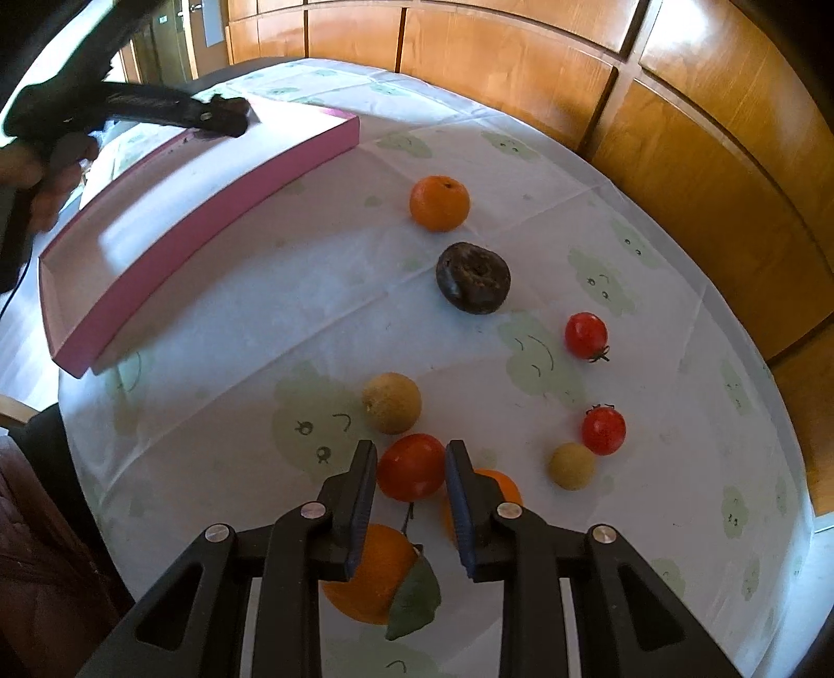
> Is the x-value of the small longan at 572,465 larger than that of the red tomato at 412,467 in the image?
yes
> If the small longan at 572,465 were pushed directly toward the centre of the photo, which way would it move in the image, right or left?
left
